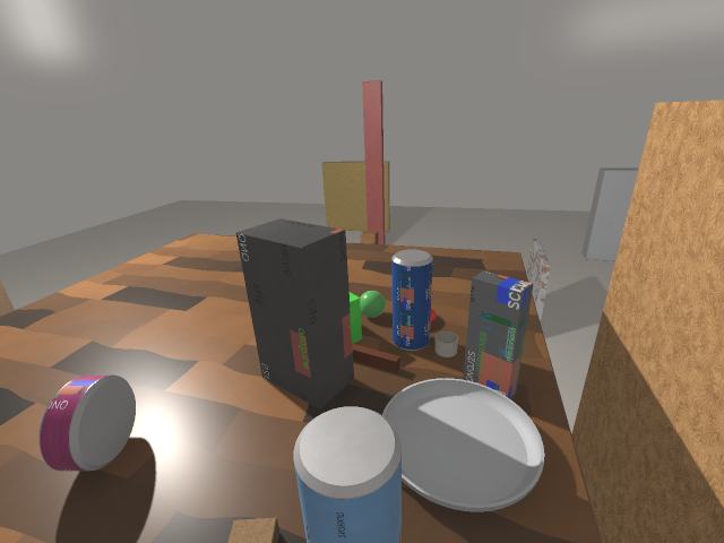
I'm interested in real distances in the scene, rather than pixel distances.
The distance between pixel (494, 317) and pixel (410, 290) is 11.7 cm.
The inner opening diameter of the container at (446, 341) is 2.8 cm.
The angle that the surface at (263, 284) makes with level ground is 90°.
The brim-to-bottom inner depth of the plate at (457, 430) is 1.4 cm.
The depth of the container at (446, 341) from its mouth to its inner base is 1.6 cm.
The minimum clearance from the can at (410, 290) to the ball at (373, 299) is 4.7 cm.
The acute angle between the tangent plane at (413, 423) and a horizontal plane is 0°.
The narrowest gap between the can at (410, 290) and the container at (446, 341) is 1.0 cm.
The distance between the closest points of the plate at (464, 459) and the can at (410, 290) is 7.8 cm.
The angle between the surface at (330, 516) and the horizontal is 90°.
